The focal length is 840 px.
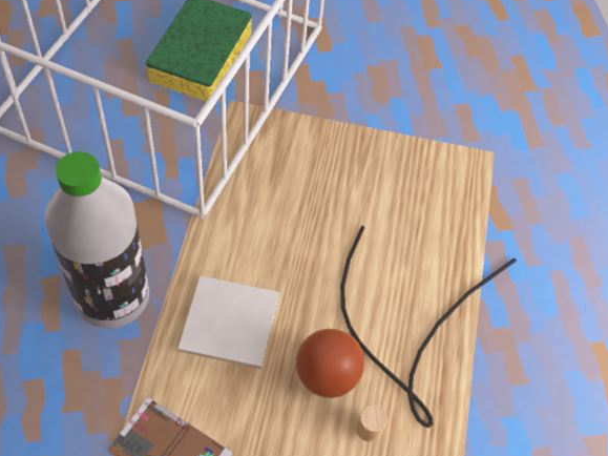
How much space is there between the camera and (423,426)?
0.694m

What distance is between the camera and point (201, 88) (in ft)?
2.795

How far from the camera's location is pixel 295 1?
957 mm

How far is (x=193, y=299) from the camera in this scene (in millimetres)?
738

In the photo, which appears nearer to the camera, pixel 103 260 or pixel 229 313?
pixel 103 260

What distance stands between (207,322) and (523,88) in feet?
1.430

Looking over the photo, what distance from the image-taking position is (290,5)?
0.790 meters

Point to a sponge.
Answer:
(198,47)

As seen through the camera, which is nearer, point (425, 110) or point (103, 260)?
point (103, 260)

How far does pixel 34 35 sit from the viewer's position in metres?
0.838

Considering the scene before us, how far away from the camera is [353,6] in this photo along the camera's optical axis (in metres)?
0.959

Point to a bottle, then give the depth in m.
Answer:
(97, 243), 0.614 m

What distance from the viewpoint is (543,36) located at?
3.129ft

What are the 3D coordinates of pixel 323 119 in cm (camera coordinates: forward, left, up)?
(86.6, -2.1, 11.2)

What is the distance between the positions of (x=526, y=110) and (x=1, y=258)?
0.549 meters

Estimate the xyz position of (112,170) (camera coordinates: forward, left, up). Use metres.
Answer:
(0.790, 0.180, 0.054)

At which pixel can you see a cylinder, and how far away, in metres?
(371,422), 0.667 metres

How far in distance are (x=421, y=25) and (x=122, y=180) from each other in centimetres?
38.7

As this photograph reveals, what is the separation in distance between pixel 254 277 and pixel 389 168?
184 mm
